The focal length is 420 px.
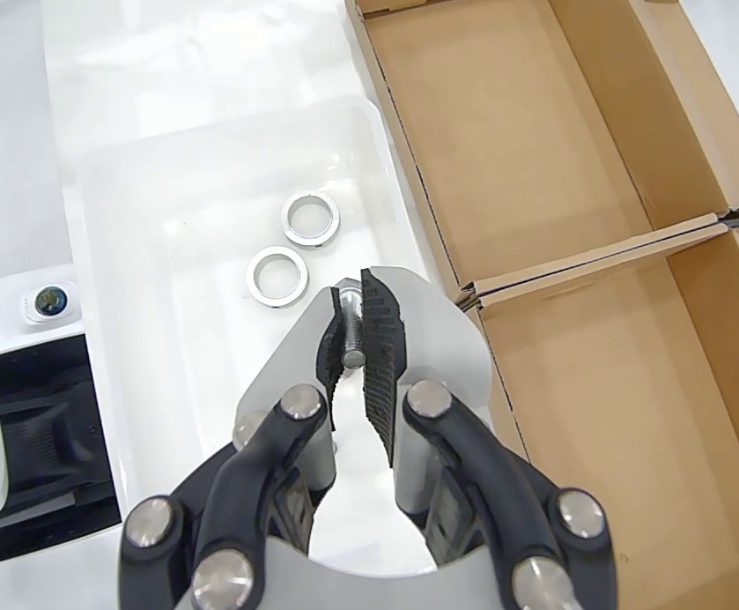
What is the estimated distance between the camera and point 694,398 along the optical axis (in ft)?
1.122

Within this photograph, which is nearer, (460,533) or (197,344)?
(460,533)

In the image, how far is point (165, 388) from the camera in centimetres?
34.1

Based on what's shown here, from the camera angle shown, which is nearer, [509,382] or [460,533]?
[460,533]

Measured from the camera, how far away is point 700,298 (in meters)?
0.339

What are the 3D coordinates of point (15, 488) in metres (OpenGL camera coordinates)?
(-0.535, -0.277, -0.638)

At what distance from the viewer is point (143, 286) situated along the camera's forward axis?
355mm

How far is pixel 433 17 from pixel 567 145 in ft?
0.596

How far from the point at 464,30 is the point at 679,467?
1.448ft

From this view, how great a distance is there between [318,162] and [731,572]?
0.491m

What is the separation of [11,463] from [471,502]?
32.42 inches

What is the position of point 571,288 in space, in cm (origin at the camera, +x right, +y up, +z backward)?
(16.8, 1.3, -35.3)

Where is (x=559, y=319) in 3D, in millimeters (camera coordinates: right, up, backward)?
(158, -13, -353)

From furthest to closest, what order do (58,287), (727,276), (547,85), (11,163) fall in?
(11,163), (58,287), (547,85), (727,276)

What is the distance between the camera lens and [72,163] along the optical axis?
37.7 centimetres

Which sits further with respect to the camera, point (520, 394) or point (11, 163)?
point (11, 163)

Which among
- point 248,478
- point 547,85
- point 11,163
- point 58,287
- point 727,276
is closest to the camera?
point 248,478

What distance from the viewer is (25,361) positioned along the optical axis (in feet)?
2.174

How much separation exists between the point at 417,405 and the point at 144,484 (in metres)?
0.235

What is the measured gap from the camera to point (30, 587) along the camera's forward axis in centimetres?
60.9

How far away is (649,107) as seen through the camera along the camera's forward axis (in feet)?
1.131

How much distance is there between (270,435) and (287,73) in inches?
15.59

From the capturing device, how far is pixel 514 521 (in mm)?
65
